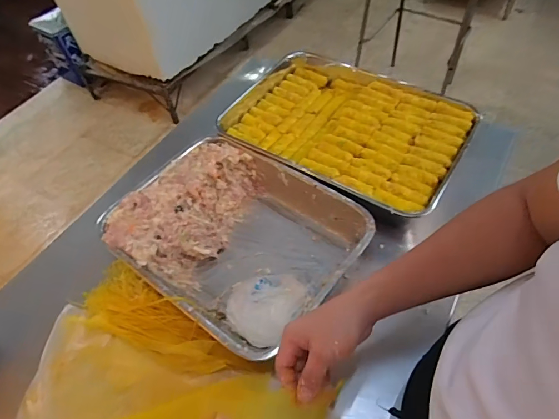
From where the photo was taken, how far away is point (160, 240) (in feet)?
2.251

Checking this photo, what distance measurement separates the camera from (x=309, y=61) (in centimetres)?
100.0

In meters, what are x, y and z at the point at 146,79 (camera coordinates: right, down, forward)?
(-0.781, -0.767, 2.397)

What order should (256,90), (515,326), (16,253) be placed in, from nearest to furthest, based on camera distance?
(515,326)
(256,90)
(16,253)

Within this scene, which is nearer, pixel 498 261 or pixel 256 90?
pixel 498 261

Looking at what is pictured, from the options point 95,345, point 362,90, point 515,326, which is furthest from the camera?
point 362,90

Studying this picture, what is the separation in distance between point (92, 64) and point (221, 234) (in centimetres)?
222.2

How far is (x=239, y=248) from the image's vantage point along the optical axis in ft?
2.433

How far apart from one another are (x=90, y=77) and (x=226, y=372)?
2461 millimetres

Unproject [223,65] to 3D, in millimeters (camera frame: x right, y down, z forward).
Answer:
(-380, -985, 2739)

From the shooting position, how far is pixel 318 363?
0.428 metres

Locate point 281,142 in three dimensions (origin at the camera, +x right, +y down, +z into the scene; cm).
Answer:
(0.5, -14.0, 82.9)

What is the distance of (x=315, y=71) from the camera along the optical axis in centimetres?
97.2

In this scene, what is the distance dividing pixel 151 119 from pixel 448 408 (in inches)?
98.74

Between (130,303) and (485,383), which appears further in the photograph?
(130,303)

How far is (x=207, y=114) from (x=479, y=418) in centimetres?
100.2

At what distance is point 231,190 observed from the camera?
808 mm

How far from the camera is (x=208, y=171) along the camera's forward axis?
79.6cm

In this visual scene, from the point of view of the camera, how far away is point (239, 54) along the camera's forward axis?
2774mm

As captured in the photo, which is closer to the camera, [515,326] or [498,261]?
[515,326]

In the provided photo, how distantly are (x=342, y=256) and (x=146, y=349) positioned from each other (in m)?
0.352

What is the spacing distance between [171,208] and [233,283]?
17.9cm

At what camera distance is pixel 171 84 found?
228.4cm
